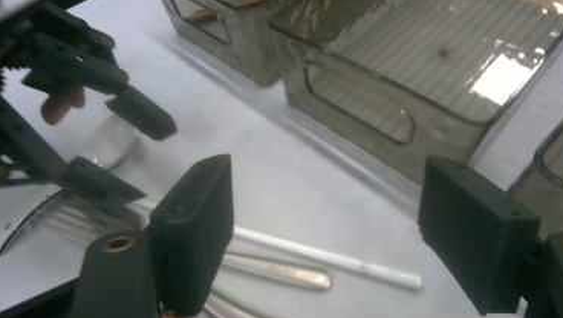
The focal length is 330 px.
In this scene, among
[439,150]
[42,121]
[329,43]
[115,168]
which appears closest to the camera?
[439,150]

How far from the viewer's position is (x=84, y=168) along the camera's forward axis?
176 mm

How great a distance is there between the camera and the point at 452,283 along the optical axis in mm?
186

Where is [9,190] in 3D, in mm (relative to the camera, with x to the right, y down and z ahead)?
(-219, 25, 278)

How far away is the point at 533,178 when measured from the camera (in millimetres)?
142

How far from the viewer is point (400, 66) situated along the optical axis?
0.939 feet

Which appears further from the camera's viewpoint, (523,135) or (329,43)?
(329,43)

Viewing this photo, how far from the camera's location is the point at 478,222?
73 mm

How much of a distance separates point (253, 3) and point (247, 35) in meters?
0.137

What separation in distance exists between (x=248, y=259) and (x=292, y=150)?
88mm

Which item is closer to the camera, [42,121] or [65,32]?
[65,32]

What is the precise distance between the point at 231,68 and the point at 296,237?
18.2cm

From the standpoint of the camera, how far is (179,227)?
6.6 centimetres

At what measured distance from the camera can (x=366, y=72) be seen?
0.184 m

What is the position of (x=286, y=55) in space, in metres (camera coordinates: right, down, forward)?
(0.004, -0.073, 0.233)

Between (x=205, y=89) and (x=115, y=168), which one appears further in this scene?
(x=205, y=89)

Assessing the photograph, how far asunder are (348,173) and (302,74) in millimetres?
78

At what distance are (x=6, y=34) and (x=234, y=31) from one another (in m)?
0.142

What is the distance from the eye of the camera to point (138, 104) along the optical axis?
0.698 feet

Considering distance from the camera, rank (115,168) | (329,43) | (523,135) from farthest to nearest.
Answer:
(329,43)
(115,168)
(523,135)

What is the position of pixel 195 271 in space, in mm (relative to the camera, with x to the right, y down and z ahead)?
(-18, 23, 69)

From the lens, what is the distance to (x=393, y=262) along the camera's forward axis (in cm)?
19.8

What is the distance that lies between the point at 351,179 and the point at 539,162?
4.57 inches
